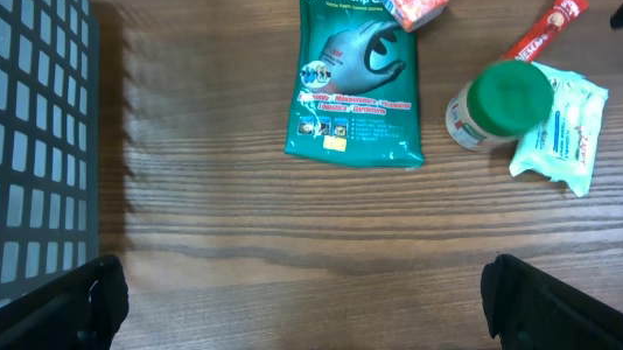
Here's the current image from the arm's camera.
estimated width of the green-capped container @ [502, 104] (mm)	59
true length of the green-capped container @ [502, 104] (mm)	96
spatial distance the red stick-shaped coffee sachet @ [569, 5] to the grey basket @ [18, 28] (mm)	527
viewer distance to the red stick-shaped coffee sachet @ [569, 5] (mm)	421
